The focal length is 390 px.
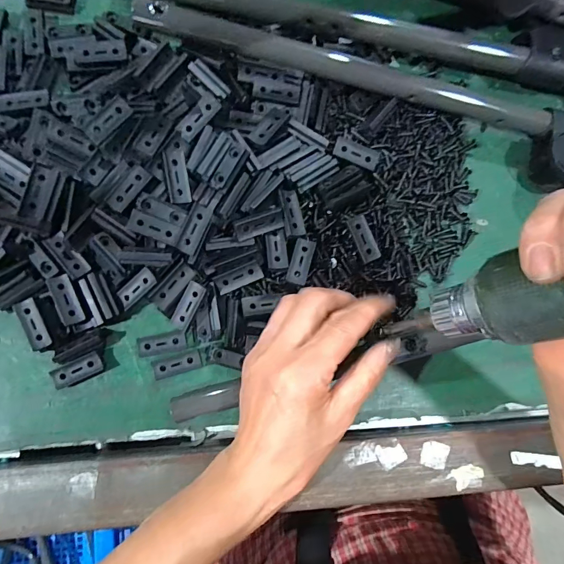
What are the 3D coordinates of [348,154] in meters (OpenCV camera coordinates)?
(0.051, -0.095, 0.305)

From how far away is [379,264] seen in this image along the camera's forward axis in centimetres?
30.5

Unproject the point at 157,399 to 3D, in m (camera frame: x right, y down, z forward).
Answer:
(-0.092, 0.087, 0.281)

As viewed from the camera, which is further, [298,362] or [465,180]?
[465,180]

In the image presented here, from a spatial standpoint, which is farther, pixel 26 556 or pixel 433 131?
pixel 26 556

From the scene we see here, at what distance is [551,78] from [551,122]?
0.129 ft

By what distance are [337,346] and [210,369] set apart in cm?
11.5

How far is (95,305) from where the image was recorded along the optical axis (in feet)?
0.90

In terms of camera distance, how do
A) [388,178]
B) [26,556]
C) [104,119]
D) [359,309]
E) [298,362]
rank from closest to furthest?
[298,362] → [359,309] → [104,119] → [388,178] → [26,556]

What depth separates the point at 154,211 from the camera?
274mm

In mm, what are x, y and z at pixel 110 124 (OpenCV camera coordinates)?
(-117, -106, 277)

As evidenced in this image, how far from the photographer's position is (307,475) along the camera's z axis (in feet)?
0.71

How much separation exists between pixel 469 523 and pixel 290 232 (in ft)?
1.17

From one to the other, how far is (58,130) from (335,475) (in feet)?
1.01

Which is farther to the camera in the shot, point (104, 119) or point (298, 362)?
point (104, 119)

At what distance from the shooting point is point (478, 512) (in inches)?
16.09

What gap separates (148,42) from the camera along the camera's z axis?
306 millimetres

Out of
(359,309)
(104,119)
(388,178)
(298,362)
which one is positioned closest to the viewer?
(298,362)

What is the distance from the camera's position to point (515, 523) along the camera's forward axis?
1.407 ft

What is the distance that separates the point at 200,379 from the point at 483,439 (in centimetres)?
21.6

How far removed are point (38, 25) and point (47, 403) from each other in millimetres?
279

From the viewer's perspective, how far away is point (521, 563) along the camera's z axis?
0.38 meters

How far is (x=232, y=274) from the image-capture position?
283 mm
